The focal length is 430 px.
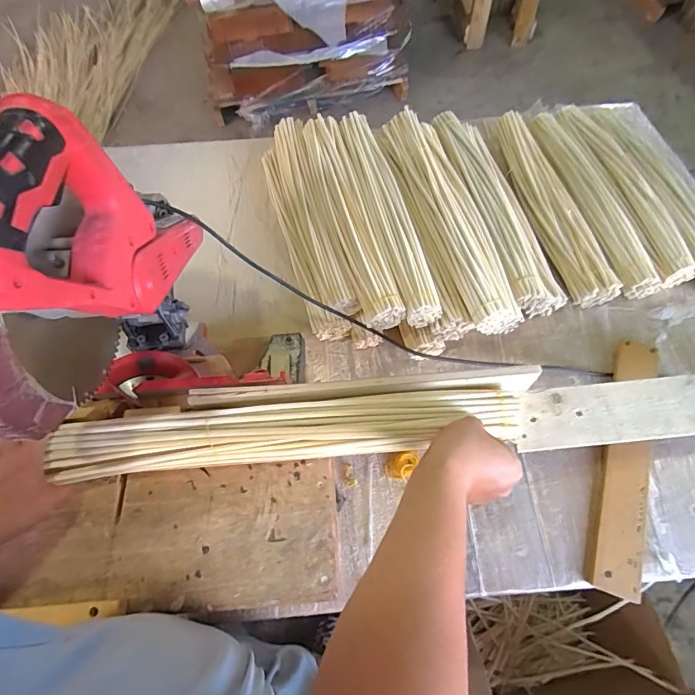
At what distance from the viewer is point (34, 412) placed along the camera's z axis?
0.360 meters

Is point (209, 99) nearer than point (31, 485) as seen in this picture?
No

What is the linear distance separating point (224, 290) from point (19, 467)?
0.453 meters

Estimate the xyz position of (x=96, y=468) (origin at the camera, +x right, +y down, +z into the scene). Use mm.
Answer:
(-286, 138, 488)

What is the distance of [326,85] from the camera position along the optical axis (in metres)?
2.120

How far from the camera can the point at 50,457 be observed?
0.474 m

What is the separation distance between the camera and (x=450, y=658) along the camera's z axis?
256 millimetres

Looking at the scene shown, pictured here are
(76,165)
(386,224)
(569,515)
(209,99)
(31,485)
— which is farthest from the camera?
(209,99)

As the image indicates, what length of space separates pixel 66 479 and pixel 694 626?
1550 mm

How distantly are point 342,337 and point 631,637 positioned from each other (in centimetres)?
92.5

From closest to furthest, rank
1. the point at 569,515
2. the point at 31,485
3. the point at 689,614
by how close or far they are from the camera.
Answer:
the point at 31,485 → the point at 569,515 → the point at 689,614

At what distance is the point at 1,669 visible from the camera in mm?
229

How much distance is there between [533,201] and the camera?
2.683 ft

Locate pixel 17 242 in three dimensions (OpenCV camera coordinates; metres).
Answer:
(-0.199, -0.063, 0.258)

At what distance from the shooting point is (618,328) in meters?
0.744

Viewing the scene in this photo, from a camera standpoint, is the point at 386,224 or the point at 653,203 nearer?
the point at 386,224

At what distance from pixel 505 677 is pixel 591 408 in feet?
2.724

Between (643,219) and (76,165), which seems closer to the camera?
(76,165)

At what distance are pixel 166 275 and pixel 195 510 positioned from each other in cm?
28.0

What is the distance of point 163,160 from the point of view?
40.53 inches

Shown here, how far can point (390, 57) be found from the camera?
2.066m

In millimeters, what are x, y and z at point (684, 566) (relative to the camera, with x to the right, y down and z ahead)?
(453, 294, 575)

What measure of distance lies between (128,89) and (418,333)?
250.4 centimetres
